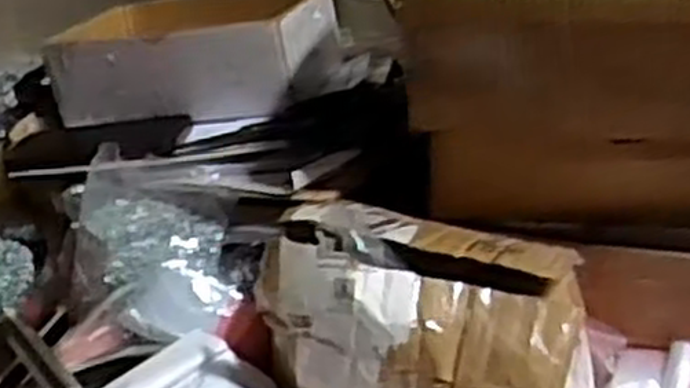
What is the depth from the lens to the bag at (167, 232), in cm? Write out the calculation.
Edges: (159, 167), (159, 345)
Physical size across the view ≈ 14.7 cm
Size in the image = 345 − 167 = 178 px
Focal length ≈ 1040 px
Distance = focal length × physical size / size in the image = 1040 × 14.7 / 178 = 85.9 cm
